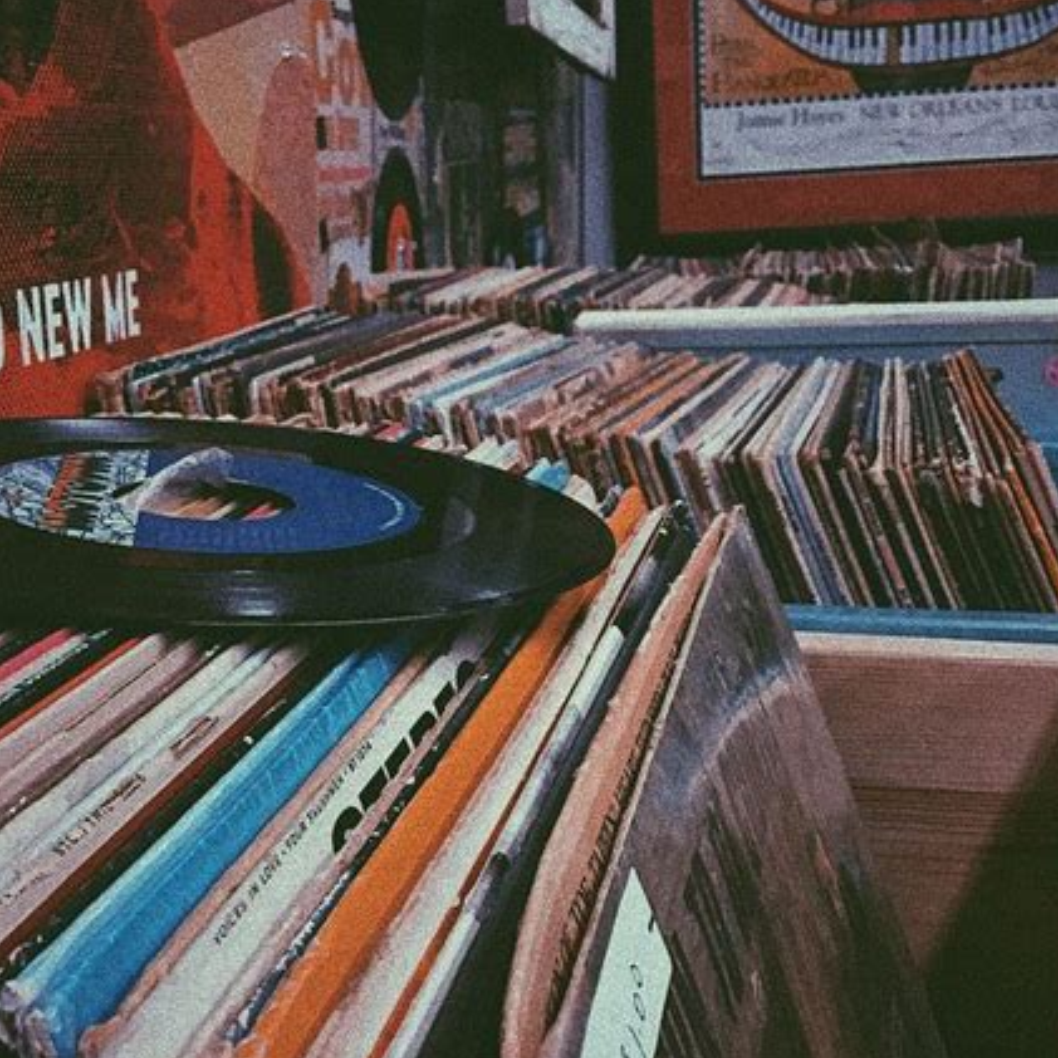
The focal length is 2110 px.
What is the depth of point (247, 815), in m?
0.595
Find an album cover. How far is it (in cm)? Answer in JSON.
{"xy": [413, 948], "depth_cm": 54.4}
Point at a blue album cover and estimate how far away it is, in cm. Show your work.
Pixel: (179, 873)
Edge pixels: (18, 1049), (405, 632)
Size in pixels = √((405 − 18)² + (1049 − 632)²) = 569 px
Actual size ≈ 14.8 cm
Distance = focal length × actual size ÷ size in pixels = 2110 × 14.8 ÷ 569 = 54.9 cm
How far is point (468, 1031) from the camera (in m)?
0.522
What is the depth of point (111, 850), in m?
0.560
